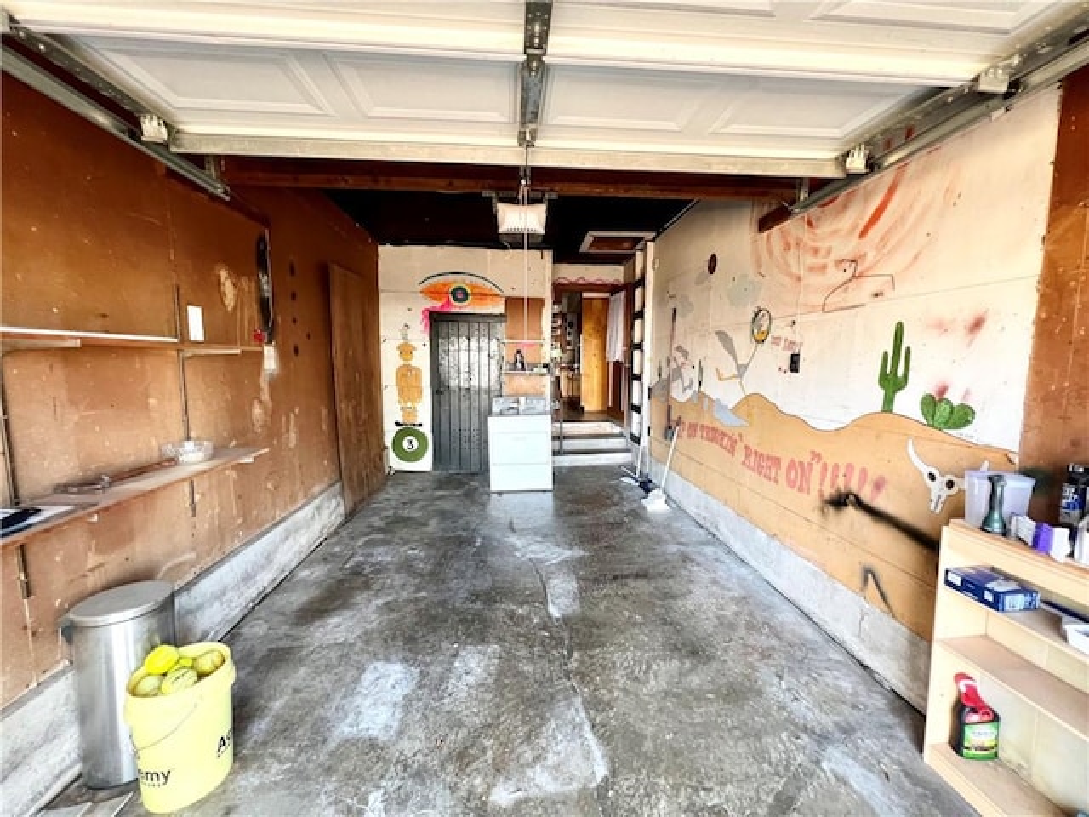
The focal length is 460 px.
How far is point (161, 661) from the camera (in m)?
1.544
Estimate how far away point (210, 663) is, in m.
1.614
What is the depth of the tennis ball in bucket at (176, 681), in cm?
149.9
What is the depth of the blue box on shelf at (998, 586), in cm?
147.3
